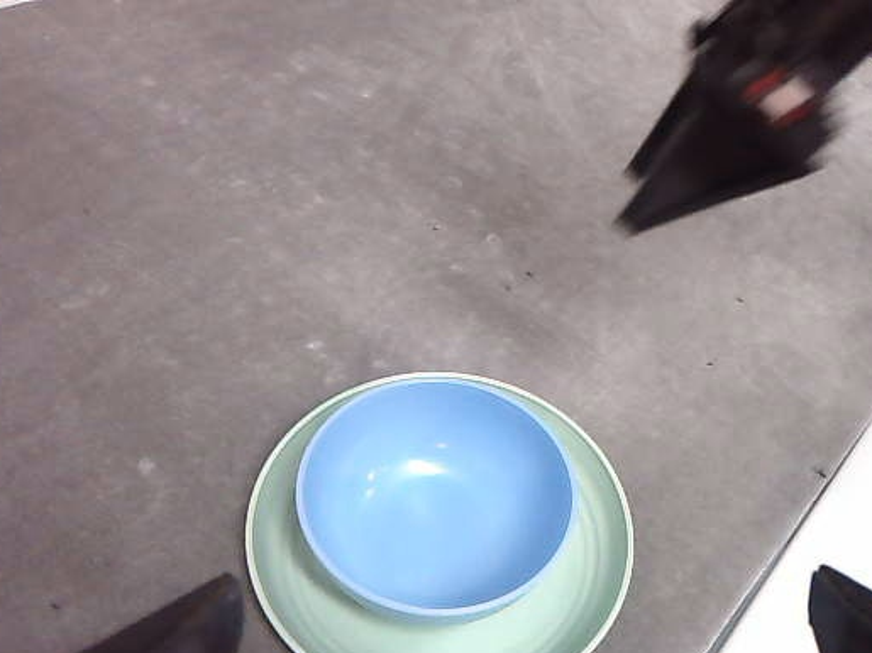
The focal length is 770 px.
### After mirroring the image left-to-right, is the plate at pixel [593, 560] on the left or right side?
left

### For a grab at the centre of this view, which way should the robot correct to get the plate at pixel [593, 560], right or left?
right

